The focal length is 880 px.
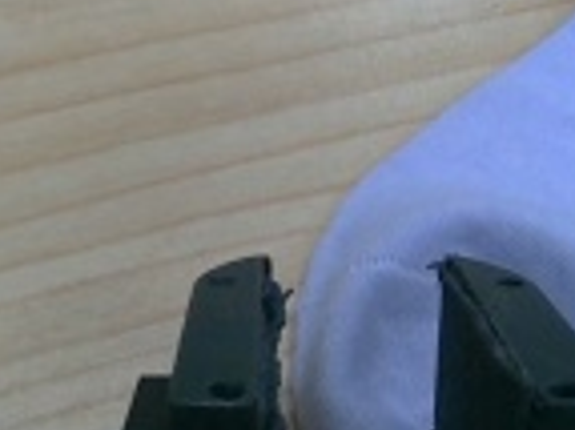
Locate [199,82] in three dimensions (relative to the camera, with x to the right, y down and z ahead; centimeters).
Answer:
(-1.6, -2.3, 15.6)

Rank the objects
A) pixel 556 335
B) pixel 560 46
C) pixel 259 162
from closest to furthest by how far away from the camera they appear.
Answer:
pixel 556 335 < pixel 259 162 < pixel 560 46

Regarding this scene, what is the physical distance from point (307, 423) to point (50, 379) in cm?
4.1

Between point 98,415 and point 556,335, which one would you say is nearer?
point 556,335

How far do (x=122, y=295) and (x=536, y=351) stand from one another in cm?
7.1

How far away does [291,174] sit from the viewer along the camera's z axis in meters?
0.147

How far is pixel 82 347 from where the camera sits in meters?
0.126

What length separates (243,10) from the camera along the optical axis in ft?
0.549

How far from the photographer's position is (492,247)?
0.121 metres

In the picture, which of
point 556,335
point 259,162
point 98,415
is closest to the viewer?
point 556,335

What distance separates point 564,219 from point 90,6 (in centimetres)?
9.3

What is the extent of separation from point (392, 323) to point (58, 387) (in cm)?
4.8

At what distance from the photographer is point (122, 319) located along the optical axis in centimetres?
12.9

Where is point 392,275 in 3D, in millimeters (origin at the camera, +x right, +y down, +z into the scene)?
(13, 8, 114)

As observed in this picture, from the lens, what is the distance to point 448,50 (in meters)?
0.166

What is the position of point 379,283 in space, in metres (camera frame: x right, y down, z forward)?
(0.012, 0.009, 0.112)

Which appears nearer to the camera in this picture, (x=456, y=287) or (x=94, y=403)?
(x=456, y=287)

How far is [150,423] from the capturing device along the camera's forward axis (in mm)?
77

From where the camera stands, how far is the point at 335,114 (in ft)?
0.508

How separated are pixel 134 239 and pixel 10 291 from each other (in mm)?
21

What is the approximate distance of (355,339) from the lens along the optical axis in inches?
4.17

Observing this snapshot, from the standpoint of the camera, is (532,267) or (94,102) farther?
(94,102)
